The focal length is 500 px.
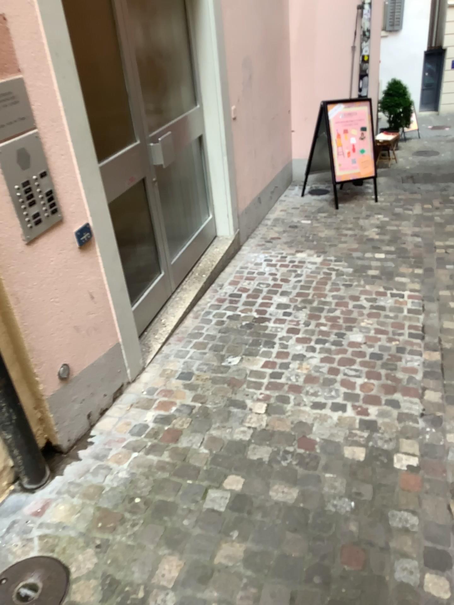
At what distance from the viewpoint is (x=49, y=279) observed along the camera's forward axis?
6.59 feet

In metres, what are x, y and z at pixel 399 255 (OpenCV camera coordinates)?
(1.49, -0.35, 4.30)

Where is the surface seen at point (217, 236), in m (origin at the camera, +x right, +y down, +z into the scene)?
(-0.07, -0.51, 4.31)

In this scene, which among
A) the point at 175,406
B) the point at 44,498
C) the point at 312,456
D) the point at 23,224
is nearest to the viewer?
the point at 23,224

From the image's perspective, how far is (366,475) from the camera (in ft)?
6.63

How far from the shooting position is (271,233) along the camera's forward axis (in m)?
4.88

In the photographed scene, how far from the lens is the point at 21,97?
1.77 metres

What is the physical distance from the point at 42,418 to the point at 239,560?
919 mm

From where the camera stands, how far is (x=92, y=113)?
7.34 ft

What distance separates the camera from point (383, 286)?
3.75m

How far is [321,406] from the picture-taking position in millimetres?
2475

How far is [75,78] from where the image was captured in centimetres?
203

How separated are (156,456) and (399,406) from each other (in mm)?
1187

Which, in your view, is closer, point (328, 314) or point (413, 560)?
point (413, 560)

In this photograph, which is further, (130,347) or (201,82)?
(201,82)

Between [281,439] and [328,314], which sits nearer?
[281,439]

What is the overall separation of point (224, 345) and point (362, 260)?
1.74m

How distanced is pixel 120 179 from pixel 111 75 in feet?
1.69

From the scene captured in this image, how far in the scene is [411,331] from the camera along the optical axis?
312 centimetres

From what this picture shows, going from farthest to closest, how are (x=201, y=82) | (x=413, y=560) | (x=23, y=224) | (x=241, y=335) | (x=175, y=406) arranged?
(x=201, y=82), (x=241, y=335), (x=175, y=406), (x=23, y=224), (x=413, y=560)

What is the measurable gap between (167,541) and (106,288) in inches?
46.7

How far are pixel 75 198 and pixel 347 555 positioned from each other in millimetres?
1734

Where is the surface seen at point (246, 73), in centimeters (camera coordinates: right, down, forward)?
(18, -199, 446)
